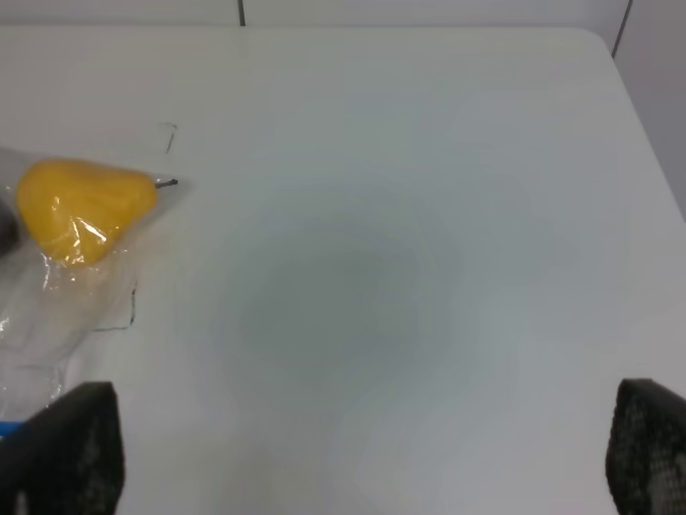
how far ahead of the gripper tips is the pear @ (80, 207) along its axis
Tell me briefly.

366 millimetres or so.

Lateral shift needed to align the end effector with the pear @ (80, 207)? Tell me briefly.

About 198 millimetres left, I think.

